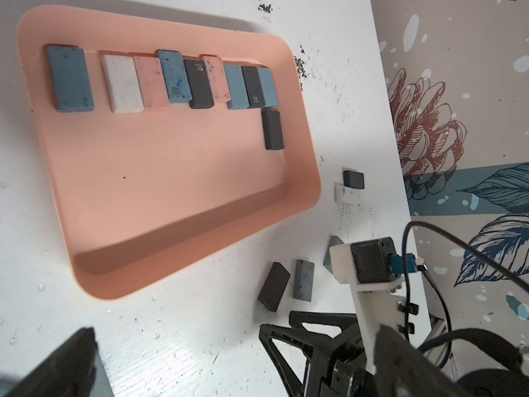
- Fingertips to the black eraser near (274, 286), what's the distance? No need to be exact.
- 25 centimetres.
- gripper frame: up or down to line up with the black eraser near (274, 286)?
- Down.
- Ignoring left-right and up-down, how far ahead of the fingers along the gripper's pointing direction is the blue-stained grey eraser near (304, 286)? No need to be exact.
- 20 centimetres.
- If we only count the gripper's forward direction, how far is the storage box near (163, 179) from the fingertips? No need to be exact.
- 17 centimetres.
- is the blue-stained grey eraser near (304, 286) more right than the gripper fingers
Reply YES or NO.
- YES.
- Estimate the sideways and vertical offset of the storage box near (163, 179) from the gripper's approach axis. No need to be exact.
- Left: 6 centimetres and down: 3 centimetres.
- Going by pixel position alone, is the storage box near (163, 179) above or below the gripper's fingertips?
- Above.
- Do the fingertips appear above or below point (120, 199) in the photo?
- Below.
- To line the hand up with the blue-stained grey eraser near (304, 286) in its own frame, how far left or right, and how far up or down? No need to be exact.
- Right: 9 centimetres and down: 19 centimetres.
